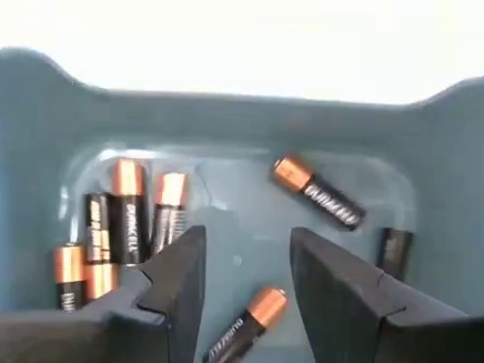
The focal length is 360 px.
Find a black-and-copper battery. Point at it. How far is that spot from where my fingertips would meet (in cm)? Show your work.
Where the fingertips would meet: at (252, 245), depth ≈ 11.0 cm
Black-and-copper battery: at (263, 312), depth ≈ 16.7 cm
Ahead = object depth − fingertip depth = 16.7 − 11.0 = 5.7 cm
Right of the fingertips ≈ 1.1 cm
Down from the fingertips ≈ 4.1 cm
Straight-line distance = √(ahead² + right² + down²) = √(5.7² + 1.1² + 4.1²) = 7.1 cm
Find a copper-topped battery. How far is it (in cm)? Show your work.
Pixel: (128, 180)
Opposite edges: (128, 159), (128, 194)
Span in pixels = 194 − 159 = 35 px
True span ≈ 1.7 cm
Depth = focal length × true span / span in pixels = 360 × 1.7 / 35 = 17.5 cm
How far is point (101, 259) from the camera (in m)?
0.17
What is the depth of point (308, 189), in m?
0.17
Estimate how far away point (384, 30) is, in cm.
20.2
